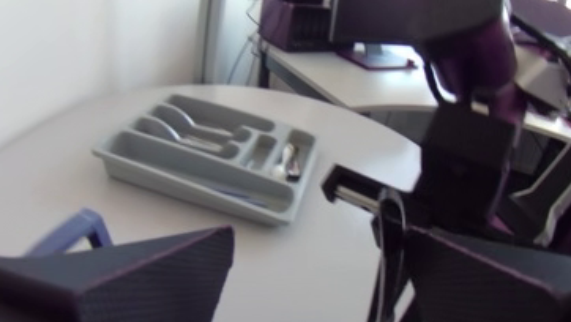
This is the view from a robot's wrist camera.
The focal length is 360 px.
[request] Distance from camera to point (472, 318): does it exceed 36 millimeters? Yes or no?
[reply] Yes.
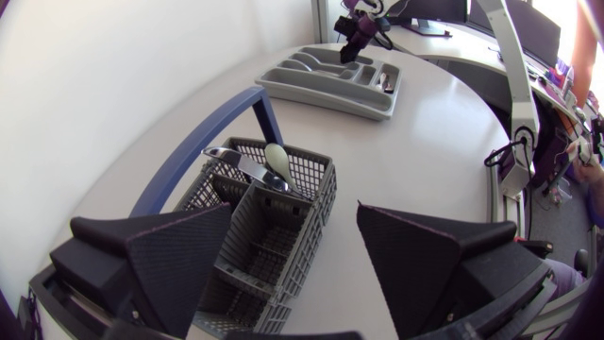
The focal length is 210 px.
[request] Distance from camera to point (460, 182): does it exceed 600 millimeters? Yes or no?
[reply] No.
